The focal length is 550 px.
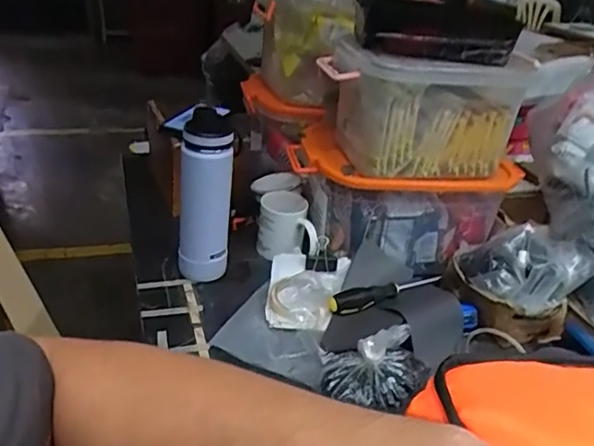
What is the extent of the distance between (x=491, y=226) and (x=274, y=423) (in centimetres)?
73.0

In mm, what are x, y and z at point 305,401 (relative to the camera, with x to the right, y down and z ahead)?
(4, 95, 294)

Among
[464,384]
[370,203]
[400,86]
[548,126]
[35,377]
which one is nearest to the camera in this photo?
[35,377]

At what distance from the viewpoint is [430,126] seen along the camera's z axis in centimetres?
78.2

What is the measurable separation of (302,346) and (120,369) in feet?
1.49

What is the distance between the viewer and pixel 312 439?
0.28 metres

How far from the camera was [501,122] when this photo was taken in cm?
80.9

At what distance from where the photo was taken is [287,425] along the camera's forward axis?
282 mm

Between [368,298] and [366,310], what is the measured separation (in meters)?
0.02

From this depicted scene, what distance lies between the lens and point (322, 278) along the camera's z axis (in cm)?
83.6

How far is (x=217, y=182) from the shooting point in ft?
2.53

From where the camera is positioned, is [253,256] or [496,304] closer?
[496,304]

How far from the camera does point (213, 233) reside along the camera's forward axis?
0.82 meters

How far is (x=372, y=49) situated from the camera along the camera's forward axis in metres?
0.74

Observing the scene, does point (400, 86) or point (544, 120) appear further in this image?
point (544, 120)

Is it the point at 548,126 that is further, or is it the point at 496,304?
the point at 548,126

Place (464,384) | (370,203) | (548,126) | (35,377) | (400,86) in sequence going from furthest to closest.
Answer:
(548,126), (370,203), (400,86), (464,384), (35,377)

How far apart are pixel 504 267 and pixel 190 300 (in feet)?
1.50

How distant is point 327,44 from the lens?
0.94m

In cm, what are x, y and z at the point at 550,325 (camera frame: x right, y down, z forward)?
(37.0, 14.9, 80.6)

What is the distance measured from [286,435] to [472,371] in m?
0.21

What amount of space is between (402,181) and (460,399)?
459mm

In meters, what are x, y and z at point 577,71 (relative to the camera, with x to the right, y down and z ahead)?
(0.553, -0.298, 1.088)
